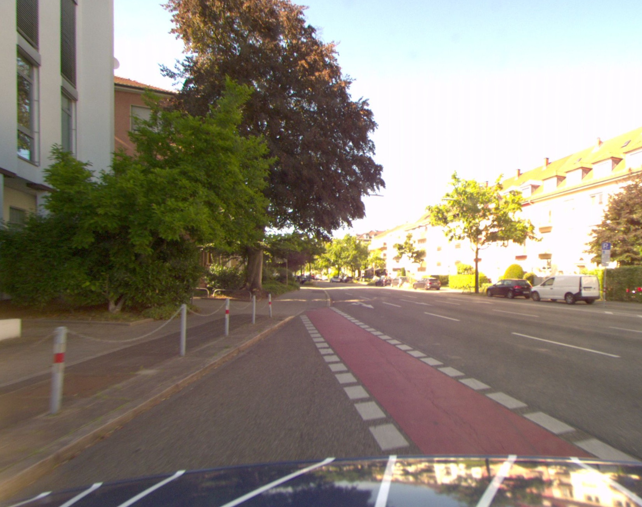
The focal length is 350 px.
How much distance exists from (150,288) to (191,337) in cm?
299

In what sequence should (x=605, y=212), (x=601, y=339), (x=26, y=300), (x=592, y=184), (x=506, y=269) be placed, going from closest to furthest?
(x=601, y=339)
(x=26, y=300)
(x=605, y=212)
(x=592, y=184)
(x=506, y=269)

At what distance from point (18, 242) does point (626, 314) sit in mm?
20829

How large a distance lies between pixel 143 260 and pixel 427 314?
33.2ft

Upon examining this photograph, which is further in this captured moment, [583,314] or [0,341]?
[583,314]

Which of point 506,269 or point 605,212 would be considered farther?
point 506,269

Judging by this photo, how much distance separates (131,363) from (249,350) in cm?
225

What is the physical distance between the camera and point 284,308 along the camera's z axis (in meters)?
17.6

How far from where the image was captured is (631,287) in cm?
1861

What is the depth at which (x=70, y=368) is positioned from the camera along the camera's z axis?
22.2 ft

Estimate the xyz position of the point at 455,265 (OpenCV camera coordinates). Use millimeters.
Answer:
(22392, 1799, 54694)

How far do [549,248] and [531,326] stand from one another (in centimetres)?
3010

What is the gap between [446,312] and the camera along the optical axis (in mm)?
14775

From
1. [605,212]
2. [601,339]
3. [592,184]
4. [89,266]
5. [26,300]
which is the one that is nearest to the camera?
[601,339]

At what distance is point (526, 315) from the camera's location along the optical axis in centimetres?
1264

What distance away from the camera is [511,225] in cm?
2883

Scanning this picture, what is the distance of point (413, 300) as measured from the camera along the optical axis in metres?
20.8

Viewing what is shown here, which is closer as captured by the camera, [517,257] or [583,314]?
[583,314]

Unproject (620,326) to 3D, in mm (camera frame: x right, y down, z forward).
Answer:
(9523, 2278, 9388)

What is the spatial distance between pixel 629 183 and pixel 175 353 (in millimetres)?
30419

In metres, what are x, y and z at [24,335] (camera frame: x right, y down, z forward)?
(-6.64, 1.96, 9.72)

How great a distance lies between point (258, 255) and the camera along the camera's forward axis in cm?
2212

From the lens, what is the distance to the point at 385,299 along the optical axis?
23.6 m
